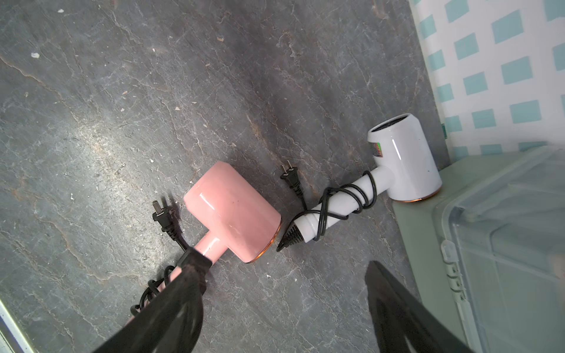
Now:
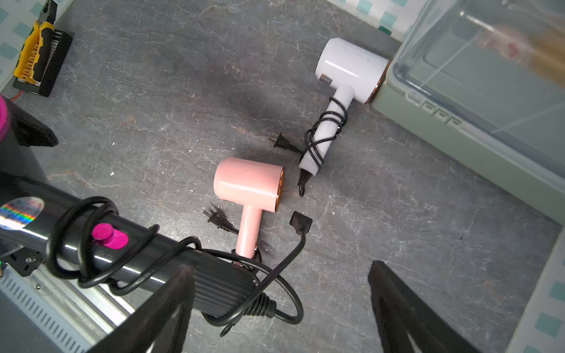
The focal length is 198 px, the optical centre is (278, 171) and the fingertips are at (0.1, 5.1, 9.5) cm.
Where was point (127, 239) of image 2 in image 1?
out of view
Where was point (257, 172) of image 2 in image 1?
[251, 211]
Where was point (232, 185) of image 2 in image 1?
[213, 209]
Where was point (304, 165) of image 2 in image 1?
[302, 227]
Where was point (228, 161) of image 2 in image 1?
[224, 172]
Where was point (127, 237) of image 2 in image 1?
out of view
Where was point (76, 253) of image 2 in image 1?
out of view
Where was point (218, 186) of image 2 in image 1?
[194, 198]
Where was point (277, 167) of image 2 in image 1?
[274, 213]
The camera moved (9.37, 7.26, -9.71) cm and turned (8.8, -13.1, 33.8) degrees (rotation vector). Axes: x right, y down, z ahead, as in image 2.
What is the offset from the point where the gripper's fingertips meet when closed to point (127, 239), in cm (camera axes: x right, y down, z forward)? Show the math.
In image 1: out of view, so can't triangulate
Depth by eye ≈ 15.4 cm
Right of the camera ≈ -11.7 cm
Down from the camera ≈ 5.0 cm
Offset = (right, down, depth) - fingertips = (-11.7, 5.0, 15.4) - (0.1, 5.1, 9.5) = (-11.8, -0.1, 5.9) cm
Between the fingers? no
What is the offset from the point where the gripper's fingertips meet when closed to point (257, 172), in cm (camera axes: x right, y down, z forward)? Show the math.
In image 1: (251, 211)
Lens distortion: small
With the camera's turn undone = (251, 211) rotated by (-8.8, 13.1, -33.8) degrees = (331, 238)
Parallax in x = 331 - 257 = 74 px
Pixels from centre = 331 - 278 = 53 px
Depth = (focal length · move right - pixels from centre · move ahead) / parallax = (198 · 9.37 - 53 · (-9.71)) / 74 = (1855.26 - (-514.63)) / 74 = 2369.89 / 74 = 32.0 cm
Right of the camera = (x - centre x) · depth / focal length = (257 - 278) · 32.0 / 198 = -3.4 cm
Down from the camera = (y - centre y) · depth / focal length = (172 - 171) · 32.0 / 198 = 0.2 cm
Offset = (right, down, depth) - fingertips = (-3.4, 0.2, 32.0) - (0.1, 5.1, 9.5) = (-3.5, -4.9, 22.5) cm
Between the fingers? no
